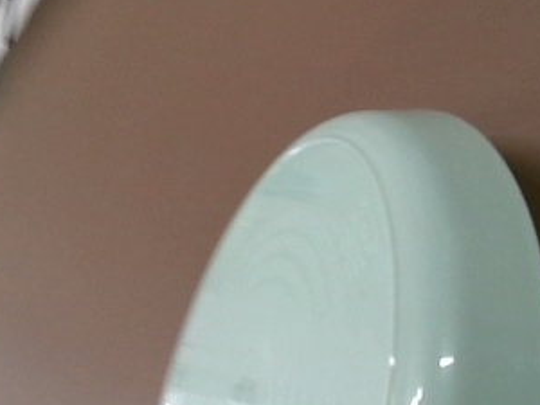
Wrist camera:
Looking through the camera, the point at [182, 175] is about 35.1 cm away.
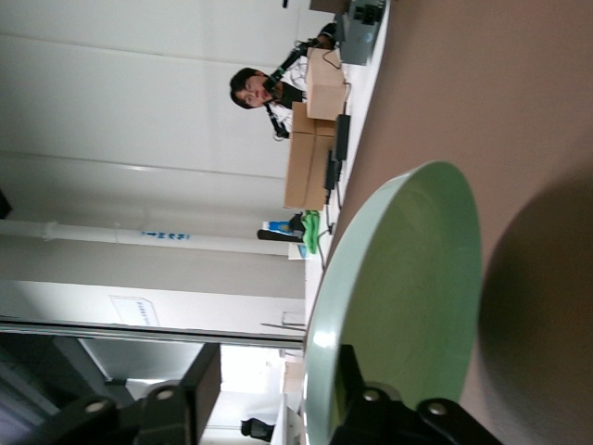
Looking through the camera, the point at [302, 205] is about 127.0 cm away.
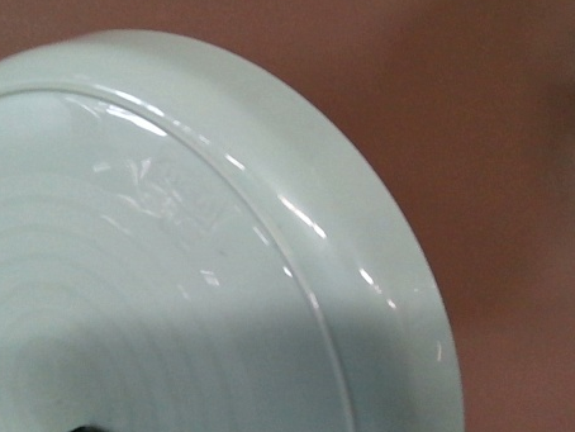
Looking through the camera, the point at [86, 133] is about 10.9 cm away.
